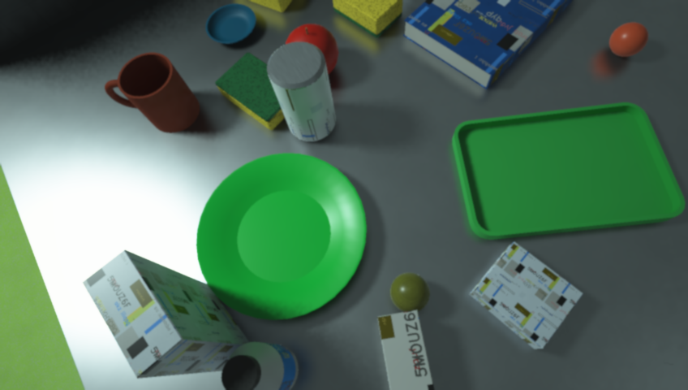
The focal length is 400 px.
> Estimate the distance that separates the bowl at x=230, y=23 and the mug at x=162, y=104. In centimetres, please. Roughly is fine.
20 cm
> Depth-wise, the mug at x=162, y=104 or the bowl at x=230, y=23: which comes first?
the mug
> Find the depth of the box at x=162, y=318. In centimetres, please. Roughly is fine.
30 cm
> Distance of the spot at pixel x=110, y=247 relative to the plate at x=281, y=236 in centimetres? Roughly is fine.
22 cm
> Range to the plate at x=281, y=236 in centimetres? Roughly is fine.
49 cm
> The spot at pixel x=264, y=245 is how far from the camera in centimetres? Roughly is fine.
49 cm
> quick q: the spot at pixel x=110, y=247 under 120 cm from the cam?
yes
